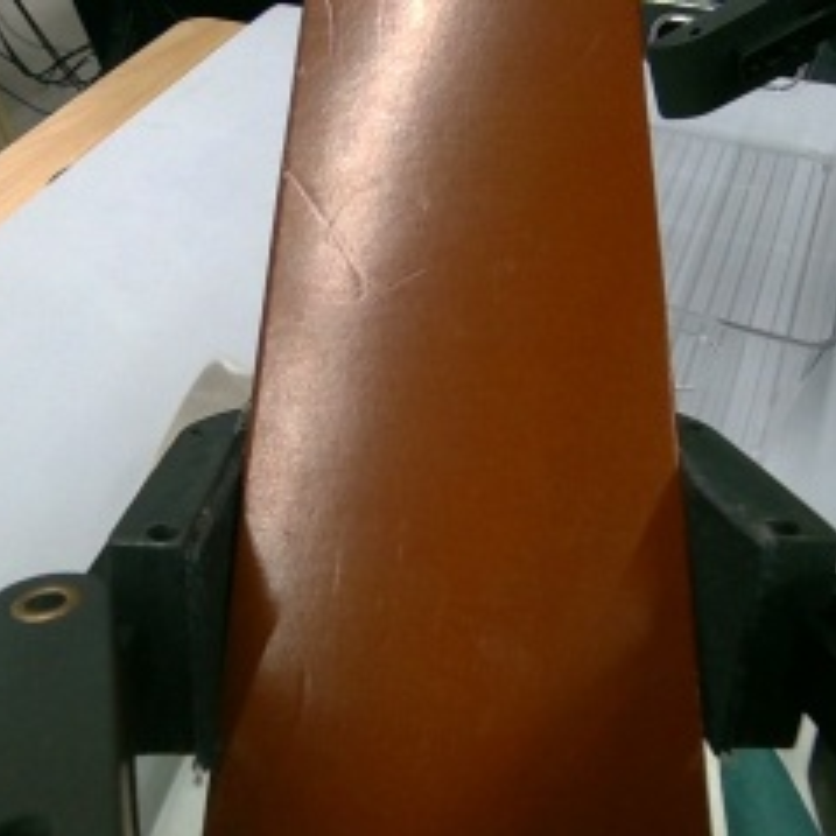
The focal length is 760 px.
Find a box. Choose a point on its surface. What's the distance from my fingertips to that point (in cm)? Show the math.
Where the fingertips would meet: at (425, 470), depth ≈ 11.4 cm
Box: at (459, 435), depth ≈ 8.2 cm
Ahead = object depth − fingertip depth = 8.2 − 11.4 = -3.2 cm
Right of the fingertips ≈ 0.1 cm
Down from the fingertips ≈ -0.6 cm
Distance = √(ahead² + right² + down²) = √((-3.2)² + 0.1² + (-0.6)²) = 3.3 cm
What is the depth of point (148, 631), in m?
0.070
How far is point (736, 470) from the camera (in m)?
0.082
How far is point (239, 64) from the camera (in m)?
0.568
